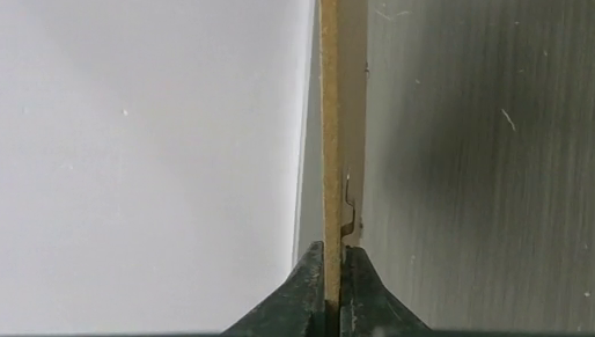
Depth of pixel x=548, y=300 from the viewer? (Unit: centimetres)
38 cm
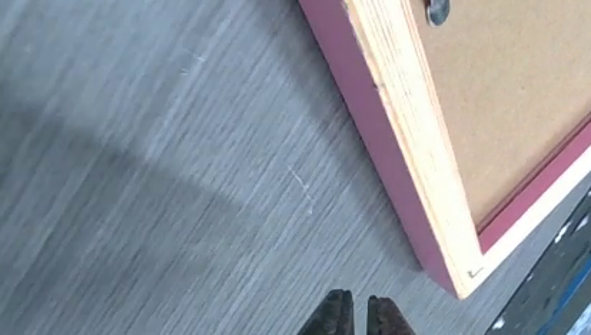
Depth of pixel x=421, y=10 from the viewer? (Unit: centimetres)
15 cm
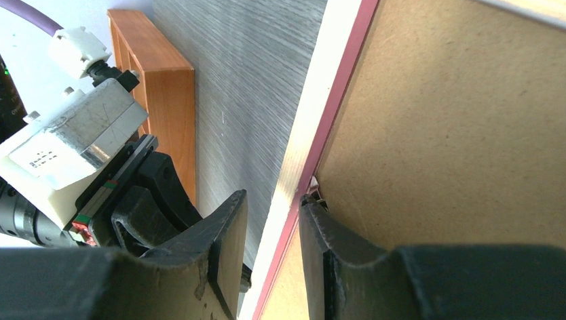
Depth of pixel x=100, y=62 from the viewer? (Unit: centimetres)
14 cm
